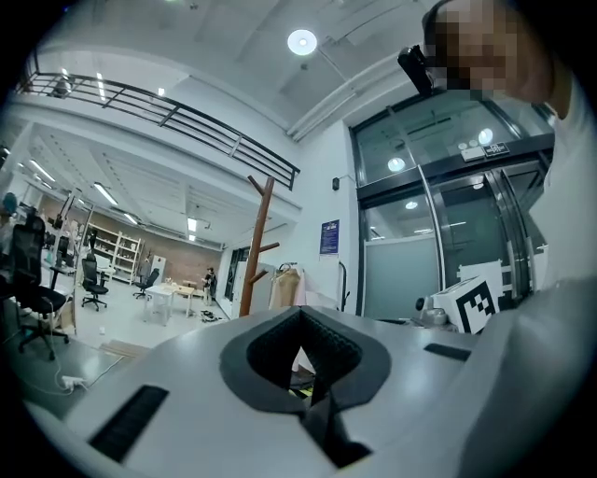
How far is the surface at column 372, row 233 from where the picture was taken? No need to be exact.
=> Roughly 1.9 meters
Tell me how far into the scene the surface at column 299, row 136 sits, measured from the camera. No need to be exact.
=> Roughly 3.2 meters
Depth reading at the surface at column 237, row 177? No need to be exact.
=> Roughly 1.9 meters
